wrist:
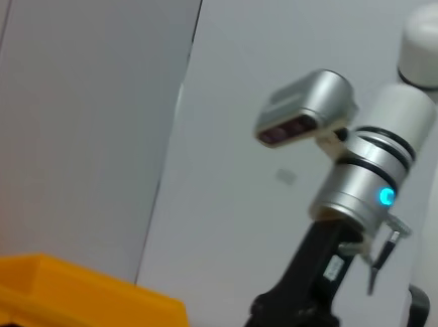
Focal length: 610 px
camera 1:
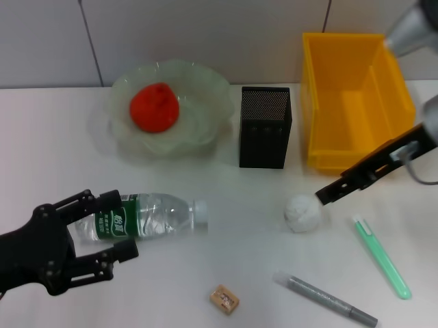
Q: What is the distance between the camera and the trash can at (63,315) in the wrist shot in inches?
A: That's 19.5 inches.
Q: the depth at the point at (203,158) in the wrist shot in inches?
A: Depth: 37.6 inches.
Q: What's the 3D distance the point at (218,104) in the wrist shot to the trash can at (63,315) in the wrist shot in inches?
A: It's about 20.5 inches.
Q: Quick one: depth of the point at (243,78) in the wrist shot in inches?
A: About 37.2 inches from the camera.
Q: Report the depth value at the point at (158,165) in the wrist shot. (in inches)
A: About 37.7 inches from the camera.
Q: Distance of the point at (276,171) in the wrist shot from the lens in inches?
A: About 36.4 inches from the camera.
